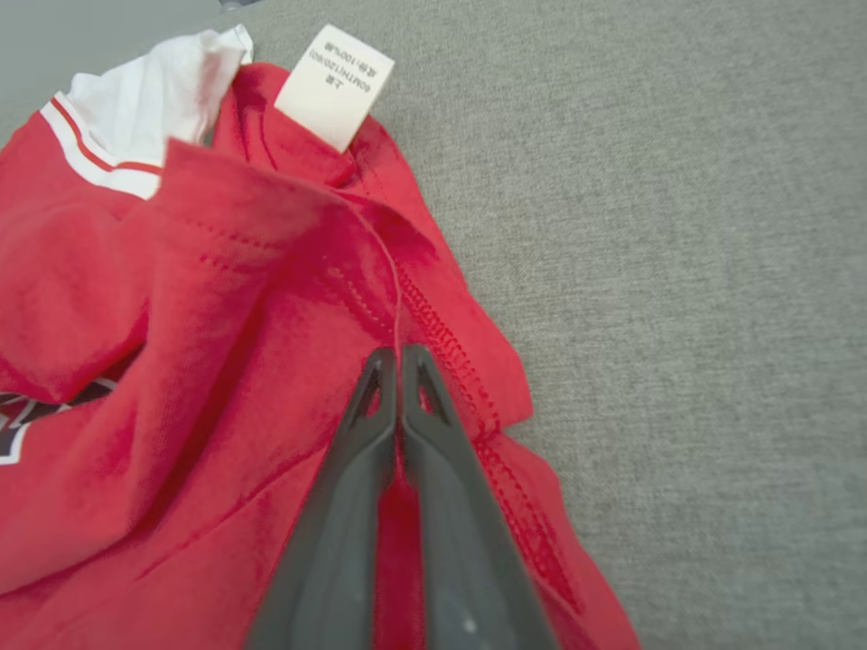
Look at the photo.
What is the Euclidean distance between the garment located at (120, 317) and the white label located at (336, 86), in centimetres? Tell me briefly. They're about 9.6 cm apart.
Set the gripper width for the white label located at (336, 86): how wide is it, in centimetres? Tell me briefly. I'd put it at 2.7 cm.
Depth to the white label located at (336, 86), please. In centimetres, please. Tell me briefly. I'd estimate 13.9 cm.
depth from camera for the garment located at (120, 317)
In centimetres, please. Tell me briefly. I'd estimate 12.6 cm.
